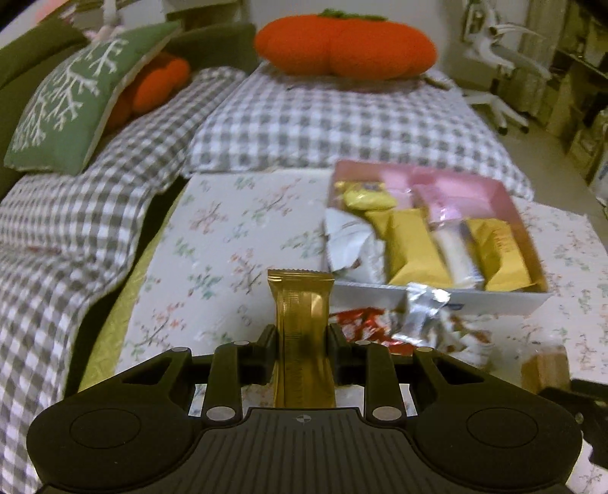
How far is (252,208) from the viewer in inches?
14.40

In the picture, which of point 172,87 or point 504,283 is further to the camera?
point 172,87

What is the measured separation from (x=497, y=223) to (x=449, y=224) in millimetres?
64

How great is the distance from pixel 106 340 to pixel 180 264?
0.419 ft

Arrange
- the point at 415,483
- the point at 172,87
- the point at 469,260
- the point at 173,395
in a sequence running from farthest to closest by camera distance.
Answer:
the point at 172,87, the point at 469,260, the point at 173,395, the point at 415,483

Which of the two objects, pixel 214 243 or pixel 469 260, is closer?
pixel 469 260

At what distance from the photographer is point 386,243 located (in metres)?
0.30

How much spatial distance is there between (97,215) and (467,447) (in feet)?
1.34

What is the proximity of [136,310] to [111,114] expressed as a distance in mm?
404

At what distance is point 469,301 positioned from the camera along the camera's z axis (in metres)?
0.24

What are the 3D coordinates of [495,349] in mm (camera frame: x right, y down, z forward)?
(199, 90, 238)

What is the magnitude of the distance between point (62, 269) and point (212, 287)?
0.20 metres

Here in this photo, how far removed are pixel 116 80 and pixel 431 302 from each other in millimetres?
580

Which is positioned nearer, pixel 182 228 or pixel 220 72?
pixel 182 228

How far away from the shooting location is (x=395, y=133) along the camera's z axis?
380 mm

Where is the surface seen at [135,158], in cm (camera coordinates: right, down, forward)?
(-26.0, -16.1, 35.9)

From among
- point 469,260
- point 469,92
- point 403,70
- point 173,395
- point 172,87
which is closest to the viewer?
point 173,395

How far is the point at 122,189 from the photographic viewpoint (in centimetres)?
31.1

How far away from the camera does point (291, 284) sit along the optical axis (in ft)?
0.50

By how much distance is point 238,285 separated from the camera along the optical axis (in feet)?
0.98

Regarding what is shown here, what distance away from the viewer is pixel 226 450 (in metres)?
0.05

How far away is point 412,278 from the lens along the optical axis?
0.841 ft

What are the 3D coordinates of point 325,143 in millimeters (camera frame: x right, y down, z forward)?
(30, -175, 389)
